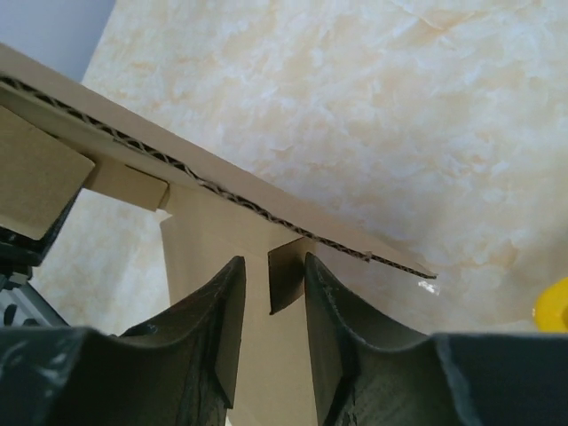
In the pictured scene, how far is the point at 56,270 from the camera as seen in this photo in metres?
0.510

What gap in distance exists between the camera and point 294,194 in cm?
33.8

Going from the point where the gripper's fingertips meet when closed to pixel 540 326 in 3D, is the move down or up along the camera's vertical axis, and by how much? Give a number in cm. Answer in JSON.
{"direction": "down", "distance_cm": 3.7}

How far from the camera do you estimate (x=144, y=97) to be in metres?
0.498

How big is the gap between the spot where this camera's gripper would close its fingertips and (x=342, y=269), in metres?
0.160

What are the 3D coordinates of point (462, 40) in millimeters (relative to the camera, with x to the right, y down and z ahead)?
(151, -148, 290)

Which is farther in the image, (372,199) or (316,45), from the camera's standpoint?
(316,45)

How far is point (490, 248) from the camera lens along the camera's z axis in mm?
247

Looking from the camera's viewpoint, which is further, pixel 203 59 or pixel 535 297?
pixel 203 59

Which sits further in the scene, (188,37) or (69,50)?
(69,50)

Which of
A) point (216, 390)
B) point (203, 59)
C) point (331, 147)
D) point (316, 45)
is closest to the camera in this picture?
point (216, 390)

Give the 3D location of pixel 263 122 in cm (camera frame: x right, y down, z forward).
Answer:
(-2.2, -10.1, 37.7)

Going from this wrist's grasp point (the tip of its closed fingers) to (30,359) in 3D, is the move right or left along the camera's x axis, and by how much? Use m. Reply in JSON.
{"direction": "left", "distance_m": 0.020}

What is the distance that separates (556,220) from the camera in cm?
23.2

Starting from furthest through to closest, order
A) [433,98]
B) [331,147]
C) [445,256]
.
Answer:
1. [331,147]
2. [433,98]
3. [445,256]

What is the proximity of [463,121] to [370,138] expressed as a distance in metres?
0.075

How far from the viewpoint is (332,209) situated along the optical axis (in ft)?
1.031

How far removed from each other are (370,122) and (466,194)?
105 millimetres

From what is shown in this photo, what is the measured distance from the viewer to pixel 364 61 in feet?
1.091

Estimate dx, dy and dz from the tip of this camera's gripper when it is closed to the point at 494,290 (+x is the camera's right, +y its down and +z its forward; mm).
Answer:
(151, 32, 91)

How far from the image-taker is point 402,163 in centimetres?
29.3

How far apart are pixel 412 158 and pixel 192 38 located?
0.356 meters

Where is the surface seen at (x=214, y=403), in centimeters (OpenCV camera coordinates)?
(-1.7, 4.5, 8.2)

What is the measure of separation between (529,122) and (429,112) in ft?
0.236

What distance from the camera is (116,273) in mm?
440

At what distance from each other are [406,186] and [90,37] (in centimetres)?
64.0
